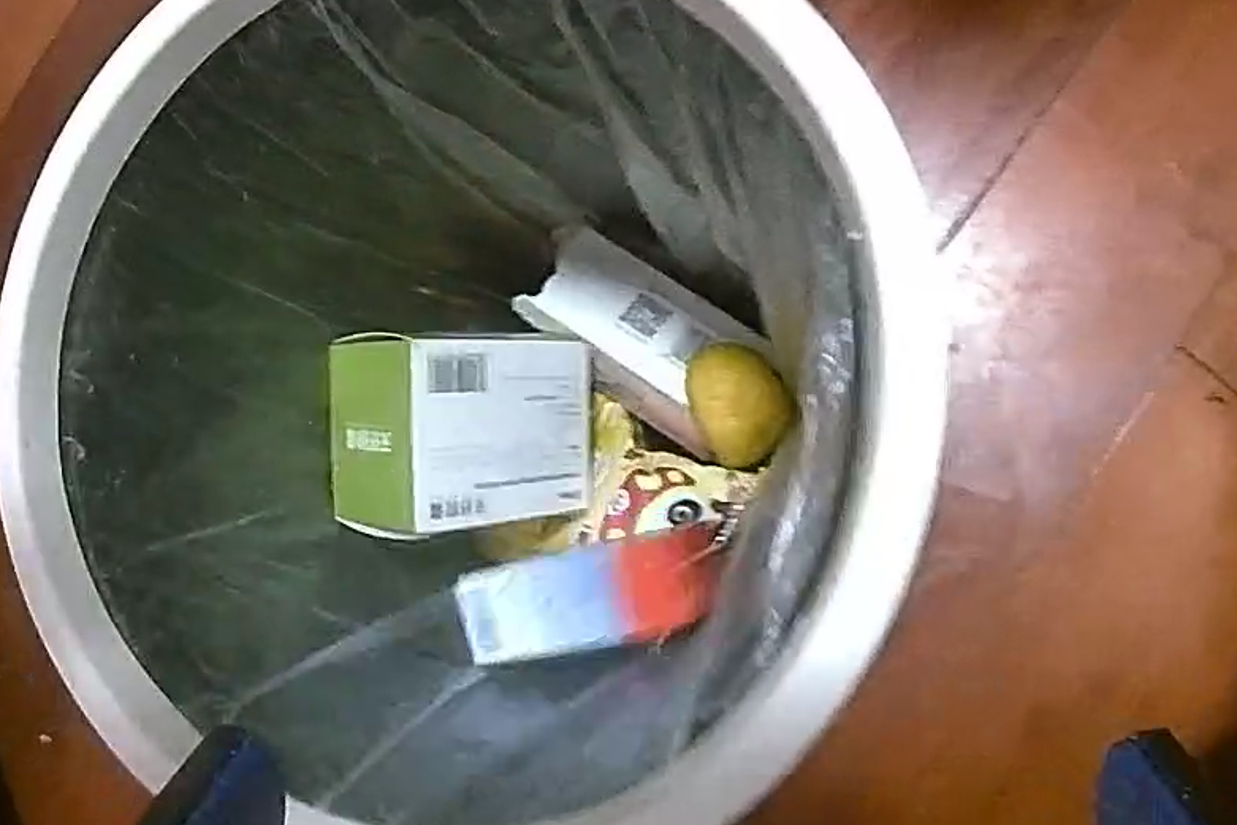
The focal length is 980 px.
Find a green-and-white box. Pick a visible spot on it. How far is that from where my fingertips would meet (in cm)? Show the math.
Where the fingertips would meet: pixel (697, 726), depth ~ 12.9 cm
Green-and-white box: pixel (460, 436), depth ~ 33.3 cm
Forward = object depth - fingertip depth = 33.3 - 12.9 = 20.4 cm
Right of the fingertips ~ -8.0 cm
Down from the fingertips ~ -4.4 cm
Distance = sqrt(forward**2 + right**2 + down**2) = sqrt(20.4**2 + (-8.0)**2 + (-4.4)**2) = 22.3 cm
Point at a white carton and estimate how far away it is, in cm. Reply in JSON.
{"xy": [626, 317], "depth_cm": 38.7}
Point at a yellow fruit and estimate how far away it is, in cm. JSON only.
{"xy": [740, 404], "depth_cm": 37.2}
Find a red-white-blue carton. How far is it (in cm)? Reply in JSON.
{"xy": [578, 597], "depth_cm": 35.0}
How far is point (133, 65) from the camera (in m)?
0.21
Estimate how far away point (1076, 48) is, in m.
0.44
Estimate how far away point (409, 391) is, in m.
0.32
